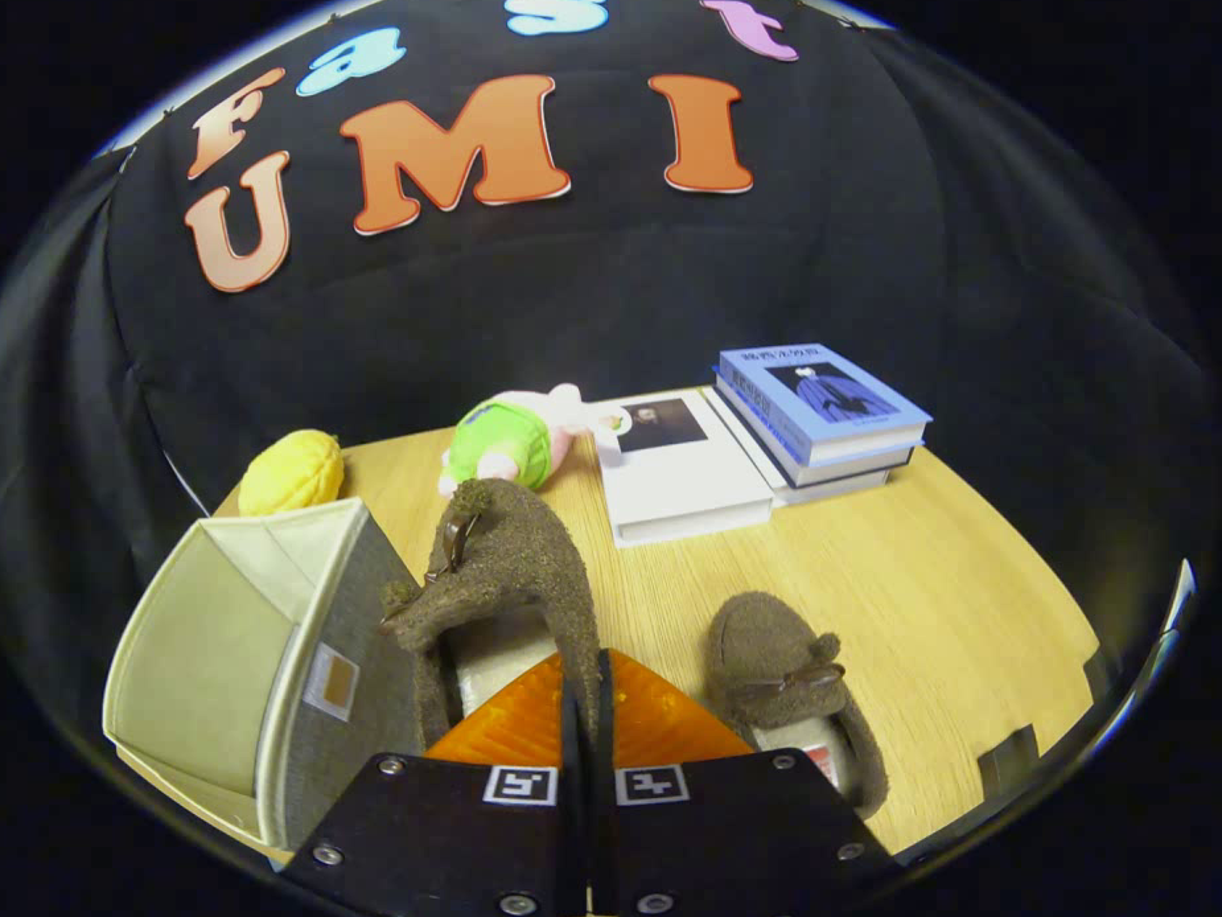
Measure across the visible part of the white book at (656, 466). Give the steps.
True size ≈ 15.8 cm
Opposite edges: (602, 477), (744, 451)
Apparent size = √((744 - 602)² + (477 - 451)²) = 144 px
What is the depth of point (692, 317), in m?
0.696
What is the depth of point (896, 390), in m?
0.754
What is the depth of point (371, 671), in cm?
20.3
